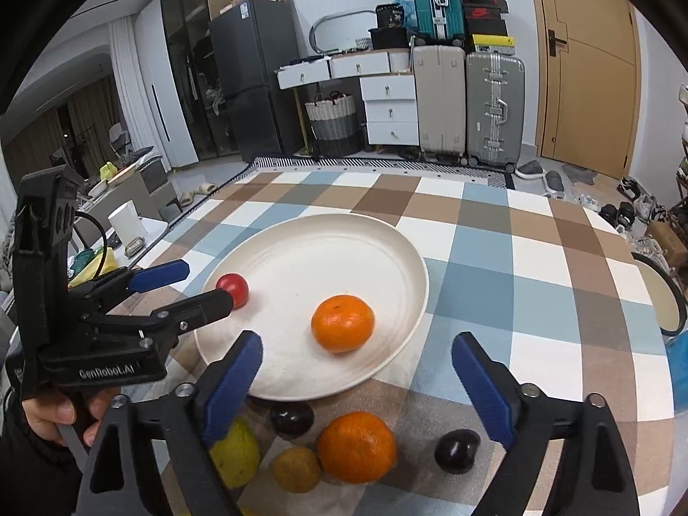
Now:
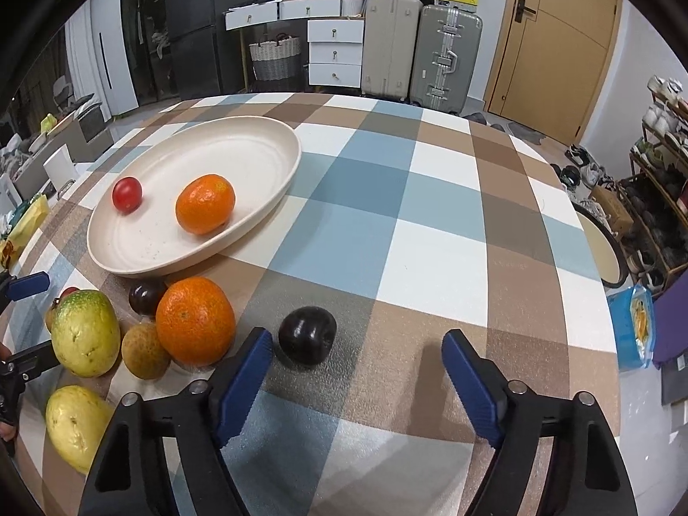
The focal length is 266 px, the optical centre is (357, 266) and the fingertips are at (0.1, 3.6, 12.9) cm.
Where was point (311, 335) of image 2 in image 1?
[466, 453]
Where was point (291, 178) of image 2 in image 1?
[427, 304]
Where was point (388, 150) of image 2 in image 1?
[489, 249]
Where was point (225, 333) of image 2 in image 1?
[393, 461]
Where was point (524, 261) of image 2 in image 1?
[609, 354]
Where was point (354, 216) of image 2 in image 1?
[477, 332]
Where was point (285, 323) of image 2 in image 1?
[440, 445]
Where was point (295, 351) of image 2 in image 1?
[451, 466]
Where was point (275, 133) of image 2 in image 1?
[390, 239]
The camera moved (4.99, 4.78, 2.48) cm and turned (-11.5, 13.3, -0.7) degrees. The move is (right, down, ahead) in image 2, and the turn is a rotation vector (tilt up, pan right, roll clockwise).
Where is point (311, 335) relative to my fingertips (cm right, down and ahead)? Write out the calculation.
Match in image 1: (466, 453)
Lens distortion: too large to triangulate
Depth: about 11.2 cm
Right of the camera = (x - centre x) * depth / focal length = (311 - 357) * 11.2 / 266 = -1.9 cm
Down from the camera = (y - centre y) * depth / focal length = (335 - 266) * 11.2 / 266 = 2.9 cm
Offset = (right, down, depth) - fingertips = (-1.9, 2.9, 11.2) - (0.1, 3.6, 12.9) = (-2.0, -0.7, -1.7) cm
Is that point where the fingertips would close? maybe
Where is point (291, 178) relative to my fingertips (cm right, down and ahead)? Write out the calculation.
Match in image 1: (427, 304)
Lens distortion: too large to triangulate
Depth: about 16.7 cm
Right of the camera: about -4.4 cm
Down from the camera: about -5.9 cm
Offset = (right, down, depth) - fingertips = (-4.4, -5.9, 16.7) - (0.1, 3.6, 12.9) = (-4.5, -9.5, 3.8) cm
Is that point where the fingertips would close? no
